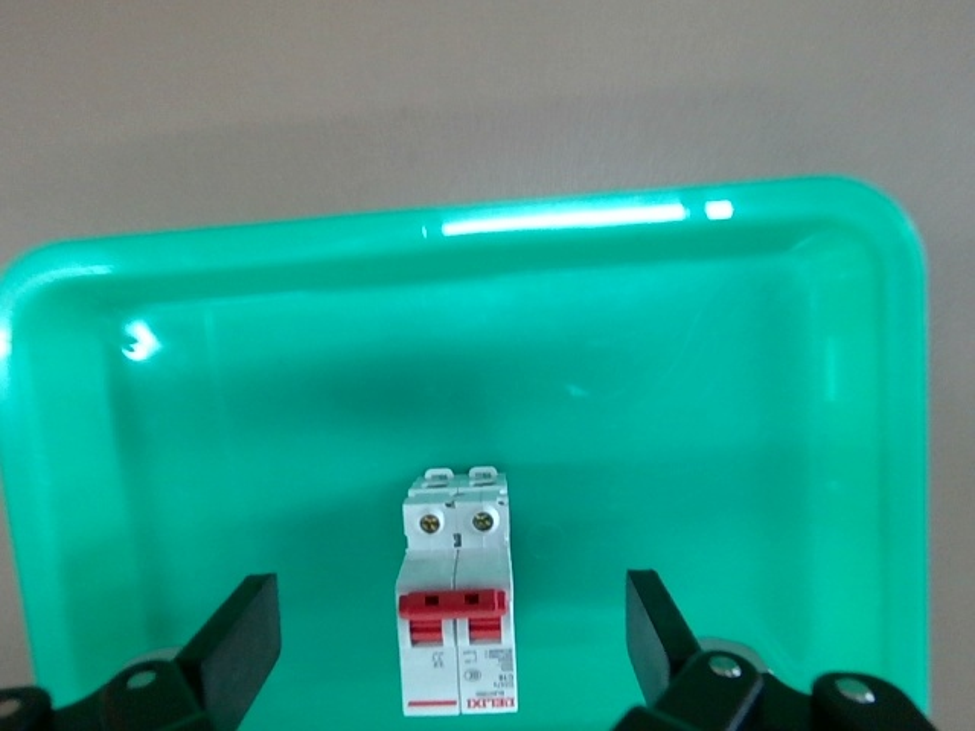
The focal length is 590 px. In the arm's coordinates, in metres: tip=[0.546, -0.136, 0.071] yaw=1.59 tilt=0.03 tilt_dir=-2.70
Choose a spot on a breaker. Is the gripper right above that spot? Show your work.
Breaker: pixel (456, 611)
Spot straight below the gripper: (460, 526)
Gap right in the image ≈ 0.000 m
Gap up in the image ≈ -0.016 m
Image right, in the arm's axes = (cos(yaw), sin(yaw)) = (cos(1.59), sin(1.59)) = (-0.019, 1.000)
Image up, in the arm's axes = (-sin(yaw), cos(yaw)) = (-1.000, -0.019)
Move = gap right × image right + gap up × image up = 0.000 × (-0.019, 1.000) + (-0.016) × (-1.000, -0.019) = (0.016, 0.000) m
Goal = tip + move = (0.546, -0.136) + (0.016, 0.000) = (0.562, -0.136) m
Distance to move = √(0.016² + 0.000²) = 0.016 m
Lined up (within 0.02 m)? 0.016 < 0.02, so yes
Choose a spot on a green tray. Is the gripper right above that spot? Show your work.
Green tray: pixel (686, 383)
Spot straight below the gripper: (460, 526)
Gap right in the image ≈ 0.089 m
Gap up in the image ≈ 0.045 m
Image right, in the arm's axes = (cos(yaw), sin(yaw)) = (cos(1.59), sin(1.59)) = (-0.019, 1.000)
Image up, in the arm's axes = (-sin(yaw), cos(yaw)) = (-1.000, -0.019)
Move = gap right × image right + gap up × image up = 0.089 × (-0.019, 1.000) + 0.045 × (-1.000, -0.019) = (-0.047, 0.088) m
Goal = tip + move = (0.546, -0.136) + (-0.047, 0.088) = (0.499, -0.048) m
Distance to move = √((-0.047)² + 0.088²) = 0.100 m
Lined up (within 0.02 m)? 0.100 ≥ 0.02, so no
